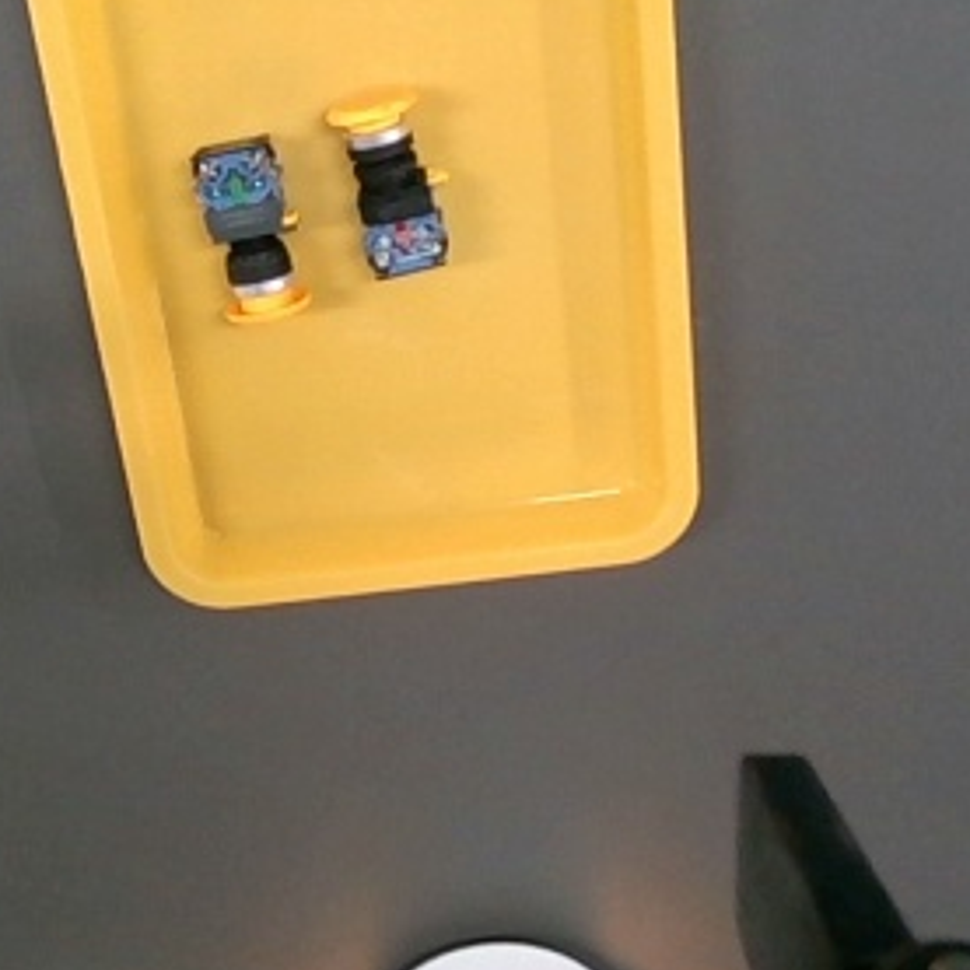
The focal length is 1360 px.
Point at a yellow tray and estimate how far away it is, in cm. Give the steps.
Pixel: (477, 418)
Endpoints: (82, 258), (680, 189)
Apparent size = sqrt((680 - 82)^2 + (258 - 189)^2) = 602 px
Physical size ≈ 26.4 cm
Distance = focal length * physical size / apparent size = 1360 * 26.4 / 602 = 59.6 cm
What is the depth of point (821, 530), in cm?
67.8
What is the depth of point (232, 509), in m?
0.671
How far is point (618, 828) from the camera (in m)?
0.737
